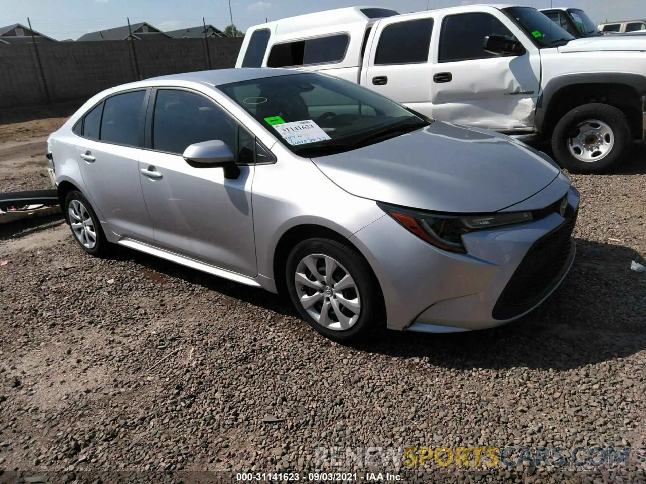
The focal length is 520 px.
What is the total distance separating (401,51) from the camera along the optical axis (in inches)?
270

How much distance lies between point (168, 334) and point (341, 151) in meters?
1.69

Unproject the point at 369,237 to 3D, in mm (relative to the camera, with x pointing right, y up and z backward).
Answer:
(247, 26, -2768)

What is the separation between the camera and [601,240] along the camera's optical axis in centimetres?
434

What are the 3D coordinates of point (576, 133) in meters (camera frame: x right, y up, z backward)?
(2.96, 1.26, -6.08)

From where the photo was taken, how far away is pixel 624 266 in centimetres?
384

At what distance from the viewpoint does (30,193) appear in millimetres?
6441

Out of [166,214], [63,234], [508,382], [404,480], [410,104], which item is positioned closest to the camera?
[404,480]

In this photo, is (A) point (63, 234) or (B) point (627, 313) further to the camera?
(A) point (63, 234)

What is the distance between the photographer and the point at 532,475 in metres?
2.20

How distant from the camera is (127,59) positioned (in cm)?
2097

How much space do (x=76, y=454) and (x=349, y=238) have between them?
5.74ft

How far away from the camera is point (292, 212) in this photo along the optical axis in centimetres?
305

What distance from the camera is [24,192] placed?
6.45 metres

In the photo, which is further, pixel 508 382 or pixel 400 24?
pixel 400 24

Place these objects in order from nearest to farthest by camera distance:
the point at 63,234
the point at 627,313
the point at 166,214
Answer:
the point at 627,313
the point at 166,214
the point at 63,234

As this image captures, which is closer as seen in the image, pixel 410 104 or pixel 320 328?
pixel 320 328

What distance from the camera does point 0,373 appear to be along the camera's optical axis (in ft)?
10.9

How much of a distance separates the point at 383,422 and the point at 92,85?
68.9 ft

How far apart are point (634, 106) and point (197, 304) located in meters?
5.03

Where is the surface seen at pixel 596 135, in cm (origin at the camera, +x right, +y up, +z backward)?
(313, 122, -598)

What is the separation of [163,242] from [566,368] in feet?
9.55

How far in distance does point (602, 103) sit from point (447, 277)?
4.39 m
